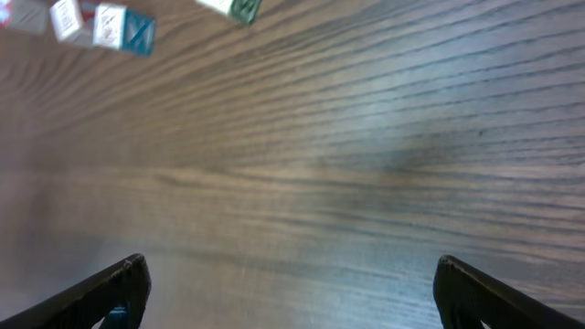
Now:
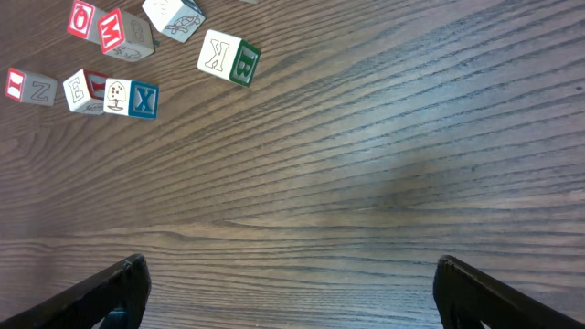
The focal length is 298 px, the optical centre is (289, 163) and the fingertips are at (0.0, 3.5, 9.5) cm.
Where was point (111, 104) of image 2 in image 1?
[102, 36]
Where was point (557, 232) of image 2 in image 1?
[557, 205]
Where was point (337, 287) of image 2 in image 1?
[325, 242]
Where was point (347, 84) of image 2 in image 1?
[357, 30]
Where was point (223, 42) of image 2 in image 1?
out of view
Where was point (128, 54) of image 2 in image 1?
out of view
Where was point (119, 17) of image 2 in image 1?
out of view
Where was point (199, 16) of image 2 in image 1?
out of view
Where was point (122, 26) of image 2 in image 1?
out of view
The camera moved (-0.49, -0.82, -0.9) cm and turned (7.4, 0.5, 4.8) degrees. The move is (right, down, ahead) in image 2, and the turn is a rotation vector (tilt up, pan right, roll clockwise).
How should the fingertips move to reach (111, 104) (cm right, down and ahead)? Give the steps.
Same point in image 1: (102, 36)
Lens distortion: small
With the camera's turn undone = (102, 36) rotated by (-7.4, -0.5, -4.8) degrees = (98, 94)
Shift in x = 98 - 111 = -13 px
Pixels from centre = 98 - 289 = -191 px
Depth = (focal length · move right - pixels from centre · move ahead) / shift = (298 · (-0.49) - (-191) · (-0.9)) / (-13) = (-146.02 - 171.9) / (-13) = -317.92 / (-13) = 24.5 cm
Right of the camera ≈ -14.8 cm
Down from the camera ≈ -4.9 cm
From the fingertips = (right, down, depth) - fingertips = (-14.8, -4.9, 24.5) - (0.0, 3.5, 9.5) = (-14.8, -8.4, 15.0) cm
Is that point where the fingertips would close? no
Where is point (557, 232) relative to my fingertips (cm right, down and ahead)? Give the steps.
Same point in image 1: (557, 205)
Lens distortion: small, but the shift is too small to rely on once the turn is undone
Depth ≈ 16.5 cm
Right of the camera ≈ 15.0 cm
Down from the camera ≈ 3.9 cm
From the fingertips = (right, down, depth) - fingertips = (15.0, 3.9, 16.5) - (0.0, 3.5, 9.5) = (15.0, 0.4, 7.0) cm
Is that point where the fingertips would close? no
